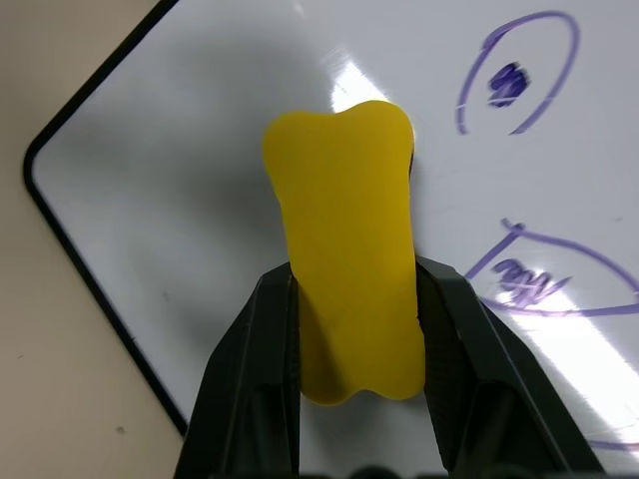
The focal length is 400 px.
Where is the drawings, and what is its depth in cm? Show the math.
Location: (514, 81)
Opposite edges: (488, 103), (523, 68)
Size in the image = √((523 - 488)² + (103 - 68)²) = 49 px
True size ≈ 1.2 cm
Depth = focal length · true size / size in the image = 400 · 1.2 / 49 = 9.8 cm
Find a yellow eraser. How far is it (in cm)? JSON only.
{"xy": [344, 230], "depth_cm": 8.4}
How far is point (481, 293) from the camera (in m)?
0.100
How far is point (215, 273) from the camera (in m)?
0.116
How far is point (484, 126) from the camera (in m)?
0.100
